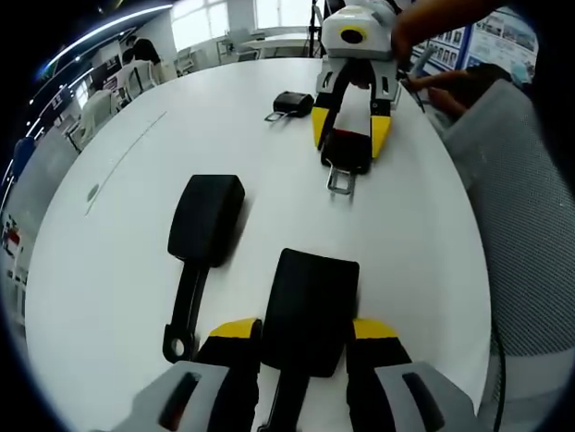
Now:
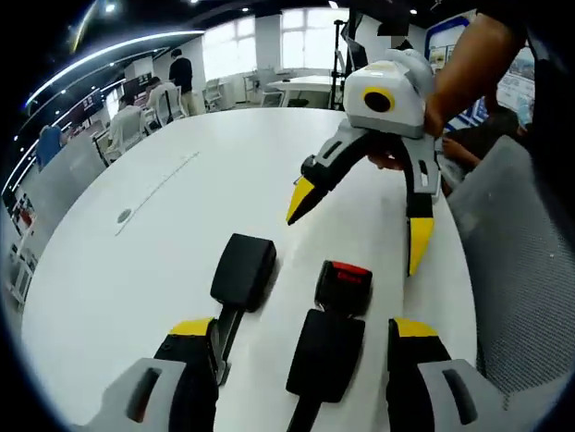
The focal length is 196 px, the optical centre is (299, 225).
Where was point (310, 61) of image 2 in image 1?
[285, 20]
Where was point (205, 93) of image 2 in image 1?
[177, 63]
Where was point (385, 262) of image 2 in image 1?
[376, 196]
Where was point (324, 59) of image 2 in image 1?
[300, 17]
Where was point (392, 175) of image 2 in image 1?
hidden
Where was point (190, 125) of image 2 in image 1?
[160, 90]
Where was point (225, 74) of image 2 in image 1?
[196, 42]
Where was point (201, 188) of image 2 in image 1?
[166, 143]
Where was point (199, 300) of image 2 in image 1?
[162, 261]
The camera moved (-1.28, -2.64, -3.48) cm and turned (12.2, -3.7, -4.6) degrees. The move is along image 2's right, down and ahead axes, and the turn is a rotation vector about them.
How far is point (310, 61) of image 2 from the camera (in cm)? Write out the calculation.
Match in image 1: (285, 20)
Lens distortion: too large to triangulate
Depth ≈ 275.8 cm
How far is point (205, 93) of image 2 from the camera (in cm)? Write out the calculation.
Match in image 1: (177, 63)
Lens distortion: too large to triangulate
Depth ≈ 276.8 cm
